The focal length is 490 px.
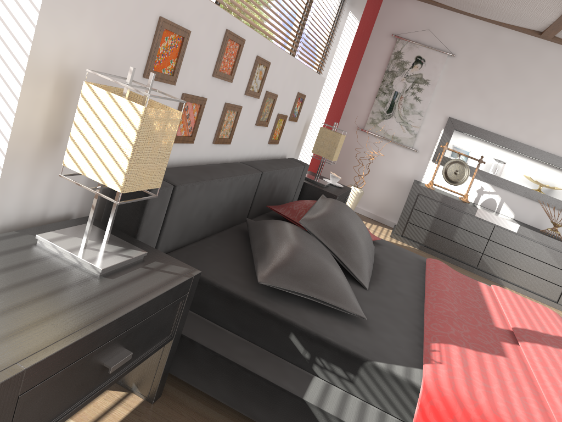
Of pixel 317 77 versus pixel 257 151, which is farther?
pixel 317 77

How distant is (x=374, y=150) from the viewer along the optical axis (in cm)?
553

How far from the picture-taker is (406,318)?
6.59 feet

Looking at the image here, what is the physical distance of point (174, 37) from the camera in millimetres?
1634

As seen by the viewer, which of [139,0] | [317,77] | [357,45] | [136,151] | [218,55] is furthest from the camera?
[357,45]

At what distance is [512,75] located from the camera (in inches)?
198

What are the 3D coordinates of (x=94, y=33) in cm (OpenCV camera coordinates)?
(-49, -47, 128)

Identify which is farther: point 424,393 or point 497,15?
point 497,15

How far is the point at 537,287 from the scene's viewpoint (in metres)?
4.68

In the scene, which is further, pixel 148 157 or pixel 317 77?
pixel 317 77

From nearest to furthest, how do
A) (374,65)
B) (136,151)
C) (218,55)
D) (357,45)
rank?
(136,151), (218,55), (357,45), (374,65)

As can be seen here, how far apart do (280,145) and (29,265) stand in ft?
7.78

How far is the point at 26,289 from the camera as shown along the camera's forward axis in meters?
1.02

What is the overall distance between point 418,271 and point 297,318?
1.39 m

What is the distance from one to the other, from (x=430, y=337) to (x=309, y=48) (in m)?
2.94

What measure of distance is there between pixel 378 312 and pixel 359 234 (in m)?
0.50

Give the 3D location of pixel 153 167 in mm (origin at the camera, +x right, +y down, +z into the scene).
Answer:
(-322, -109, 1235)

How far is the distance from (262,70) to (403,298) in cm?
133

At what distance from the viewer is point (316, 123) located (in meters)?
4.87

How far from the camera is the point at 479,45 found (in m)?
5.09

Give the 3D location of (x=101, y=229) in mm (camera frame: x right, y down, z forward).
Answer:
(-516, 53, 1396)

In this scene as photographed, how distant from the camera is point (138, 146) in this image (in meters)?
1.13

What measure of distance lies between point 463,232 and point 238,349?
3808 mm
